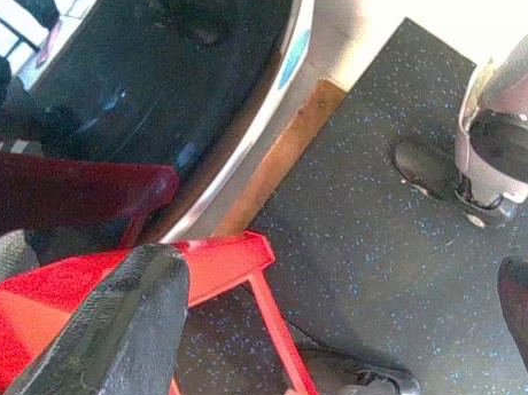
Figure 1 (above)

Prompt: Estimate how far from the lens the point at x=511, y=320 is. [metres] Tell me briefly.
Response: About 0.093 meters from the camera.

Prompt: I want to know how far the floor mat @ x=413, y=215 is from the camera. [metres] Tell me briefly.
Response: 0.665 meters or so.

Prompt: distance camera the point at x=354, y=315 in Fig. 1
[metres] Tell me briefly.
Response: 0.656 meters from the camera.

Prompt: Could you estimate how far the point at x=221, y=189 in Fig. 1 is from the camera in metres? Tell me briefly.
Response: 0.776 meters or so.

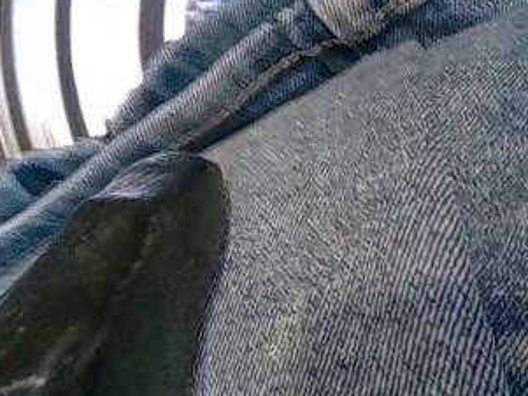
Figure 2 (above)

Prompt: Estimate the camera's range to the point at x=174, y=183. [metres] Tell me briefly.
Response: The depth is 0.082 meters.

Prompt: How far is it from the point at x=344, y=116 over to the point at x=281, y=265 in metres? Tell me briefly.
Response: I get 0.031 meters.

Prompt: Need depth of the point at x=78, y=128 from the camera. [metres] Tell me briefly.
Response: 0.502 meters from the camera.

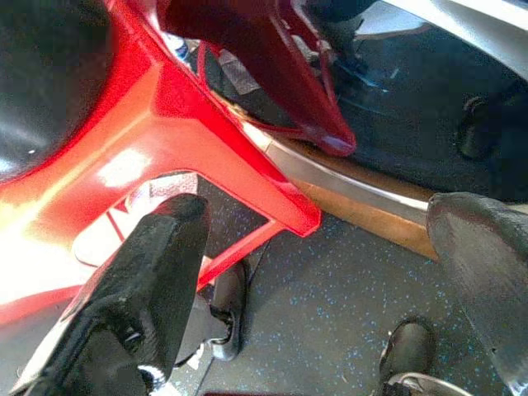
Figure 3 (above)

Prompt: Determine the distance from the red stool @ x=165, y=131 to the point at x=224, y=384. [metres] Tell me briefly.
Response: I get 0.545 meters.

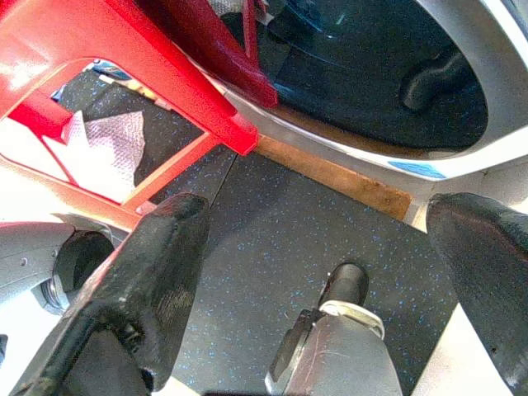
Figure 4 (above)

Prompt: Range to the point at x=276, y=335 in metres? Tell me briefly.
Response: 0.620 meters, roughly.

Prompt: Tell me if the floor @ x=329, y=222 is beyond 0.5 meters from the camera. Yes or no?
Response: Yes

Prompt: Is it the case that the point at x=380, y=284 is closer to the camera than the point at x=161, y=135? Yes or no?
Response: Yes

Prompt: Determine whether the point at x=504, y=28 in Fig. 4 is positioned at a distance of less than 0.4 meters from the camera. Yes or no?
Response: Yes

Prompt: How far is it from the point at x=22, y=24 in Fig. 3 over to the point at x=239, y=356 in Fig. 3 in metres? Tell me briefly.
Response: Estimated: 0.604 meters.

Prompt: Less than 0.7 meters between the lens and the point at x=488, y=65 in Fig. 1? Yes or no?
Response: Yes

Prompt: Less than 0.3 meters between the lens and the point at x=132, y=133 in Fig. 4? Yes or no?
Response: No

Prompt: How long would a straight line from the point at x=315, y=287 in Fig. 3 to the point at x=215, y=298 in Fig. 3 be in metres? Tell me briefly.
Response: It's about 0.191 meters.

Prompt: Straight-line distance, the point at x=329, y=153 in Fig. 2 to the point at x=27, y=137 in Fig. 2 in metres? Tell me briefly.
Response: The distance is about 0.409 meters.

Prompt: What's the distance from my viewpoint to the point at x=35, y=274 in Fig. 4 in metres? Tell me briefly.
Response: Approximately 0.302 meters.

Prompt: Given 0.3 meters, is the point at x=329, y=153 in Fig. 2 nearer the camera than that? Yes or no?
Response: Yes

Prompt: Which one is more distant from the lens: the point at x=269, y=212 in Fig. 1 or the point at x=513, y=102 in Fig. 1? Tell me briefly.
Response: Looks like the point at x=269, y=212 in Fig. 1.

